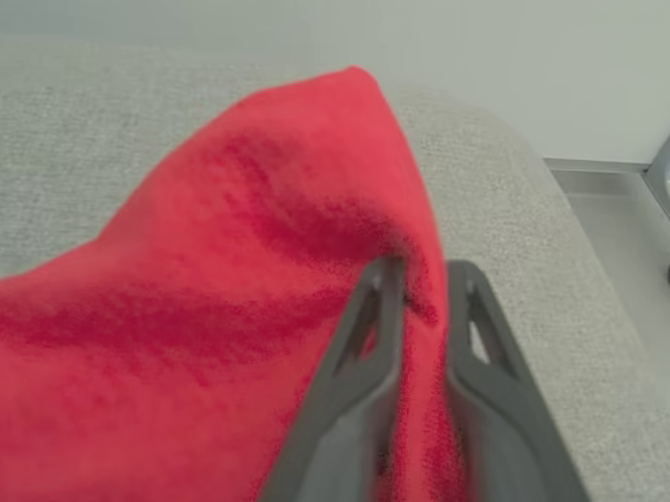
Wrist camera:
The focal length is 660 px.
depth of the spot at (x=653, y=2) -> Estimated at 67.1 cm.
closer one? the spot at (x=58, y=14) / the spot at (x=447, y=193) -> The spot at (x=447, y=193) is closer.
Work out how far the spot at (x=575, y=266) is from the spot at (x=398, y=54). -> approx 42.8 cm
